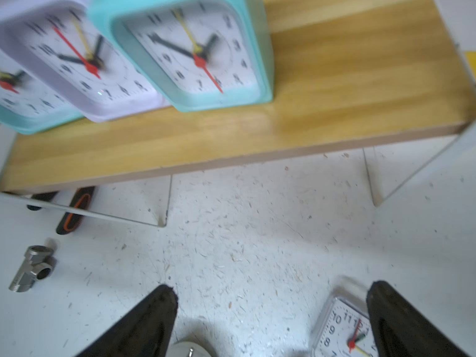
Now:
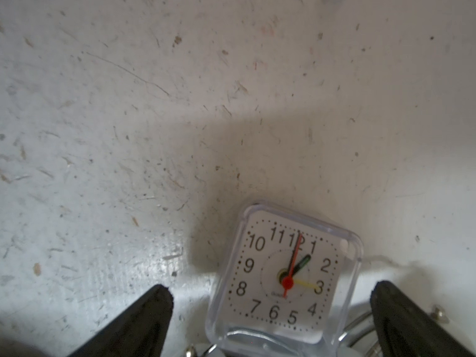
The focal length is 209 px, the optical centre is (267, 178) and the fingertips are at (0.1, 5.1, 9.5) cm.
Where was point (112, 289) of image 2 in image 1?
[257, 328]
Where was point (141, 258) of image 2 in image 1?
[274, 314]
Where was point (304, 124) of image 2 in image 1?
[364, 262]
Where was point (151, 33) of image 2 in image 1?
[300, 213]
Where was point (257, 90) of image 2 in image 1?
[341, 242]
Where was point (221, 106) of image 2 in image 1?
[324, 246]
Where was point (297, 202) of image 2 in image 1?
[359, 299]
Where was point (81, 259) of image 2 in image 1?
[248, 305]
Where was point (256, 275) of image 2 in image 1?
[335, 337]
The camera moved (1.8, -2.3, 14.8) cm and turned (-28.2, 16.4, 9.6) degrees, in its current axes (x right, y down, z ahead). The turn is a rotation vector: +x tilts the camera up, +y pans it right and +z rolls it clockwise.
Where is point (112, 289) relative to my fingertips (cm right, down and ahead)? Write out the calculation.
Same point in image 1: (257, 328)
Lens distortion: small
Corrected for the turn = (257, 328) rotated by (28.2, -16.4, -9.6) degrees = (216, 212)
Parallax in x = 216 − 112 = 104 px
Pixels from centre = 216 − 267 = -51 px
Depth = (focal length × move right − pixels from centre × move ahead) / parallax = (209 × 1.8 − (-51) × 14.8) / 104 = (376.2 − (-754.8)) / 104 = 1131 / 104 = 10.9 cm
Right of the camera ≈ -8.1 cm
Down from the camera ≈ 5.4 cm
From the fingertips = (right, down, depth) − fingertips = (-8.1, 5.4, 10.9) − (0.1, 5.1, 9.5) = (-8.2, 0.3, 1.4) cm
Would the fingertips close on that exact spot? no
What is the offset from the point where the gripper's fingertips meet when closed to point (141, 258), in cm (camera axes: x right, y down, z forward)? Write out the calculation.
Same point in image 1: (274, 314)
Lens distortion: small
Corrected for the turn = (274, 314) rotated by (28.2, -16.4, -9.6) degrees = (228, 199)
Parallax in x = 228 − 141 = 87 px
Pixels from centre = 228 − 267 = -39 px
Depth = (focal length × move right − pixels from centre × move ahead) / parallax = (209 × 1.8 − (-39) × 14.8) / 87 = (376.2 − (-577.2)) / 87 = 953.4 / 87 = 11.0 cm
Right of the camera ≈ -6.7 cm
Down from the camera ≈ 4.0 cm
From the fingertips = (right, down, depth) − fingertips = (-6.7, 4.0, 11.0) − (0.1, 5.1, 9.5) = (-6.8, -1.1, 1.5) cm
Would the fingertips close on that exact spot? no
